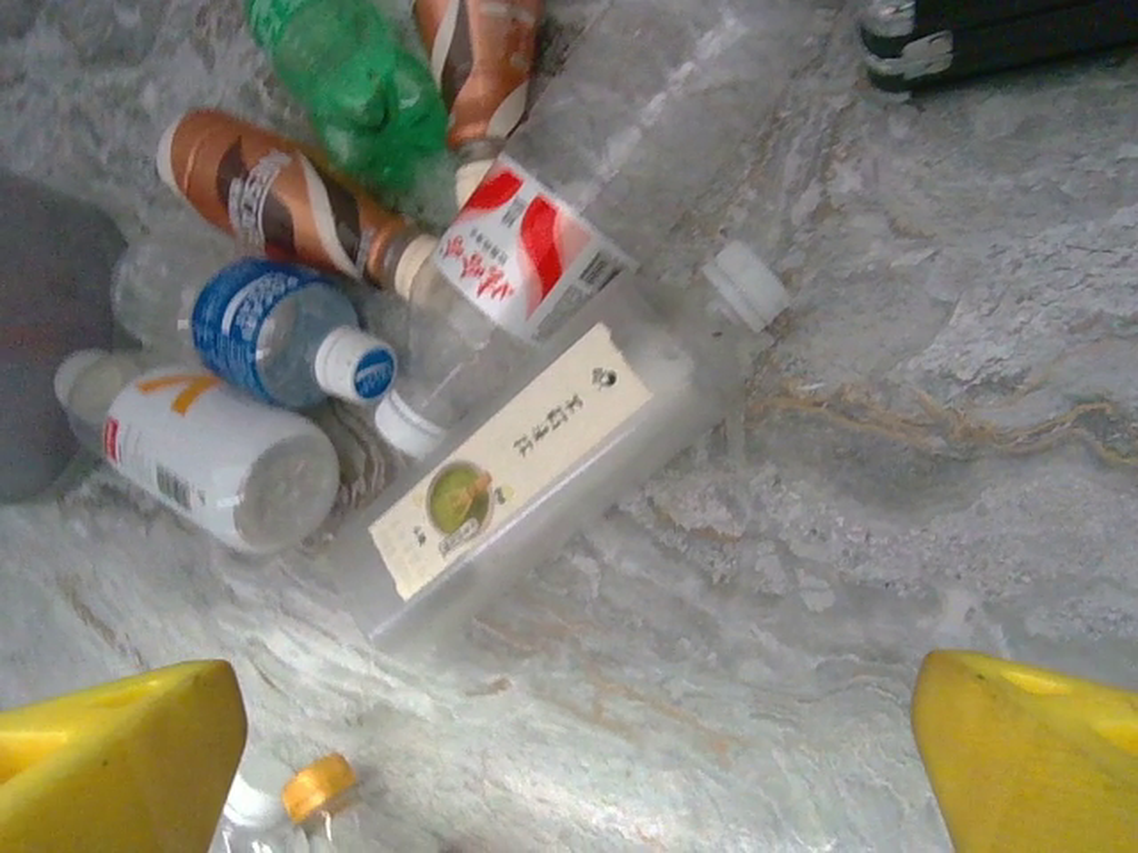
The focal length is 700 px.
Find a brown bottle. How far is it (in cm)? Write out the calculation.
Location: (255, 182)
Opposite edges: (261, 249), (319, 162)
Span in the image = sqrt((319 - 261)^2 + (249 - 162)^2) = 105 px
Physical span ≈ 5.0 cm
Distance from the camera = focal length * physical span / span in the image = 700 * 5.0 / 105 = 33.3 cm
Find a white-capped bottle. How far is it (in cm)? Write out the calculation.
Location: (246, 470)
Opposite edges: (162, 502), (222, 383)
Span in the image = sqrt((222 - 162)^2 + (502 - 383)^2) = 133 px
Physical span ≈ 6.1 cm
Distance from the camera = focal length * physical span / span in the image = 700 * 6.1 / 133 = 32.1 cm
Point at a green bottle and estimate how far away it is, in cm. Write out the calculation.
Location: (368, 96)
Opposite edges: (306, 107), (403, 46)
Span in the image = sqrt((403 - 306)^2 + (107 - 46)^2) = 115 px
Physical span ≈ 5.1 cm
Distance from the camera = focal length * physical span / span in the image = 700 * 5.1 / 115 = 31.0 cm
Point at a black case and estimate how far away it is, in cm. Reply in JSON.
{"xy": [921, 43], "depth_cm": 21.2}
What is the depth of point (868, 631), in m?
0.246
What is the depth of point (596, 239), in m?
0.248
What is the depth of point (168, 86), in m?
0.444
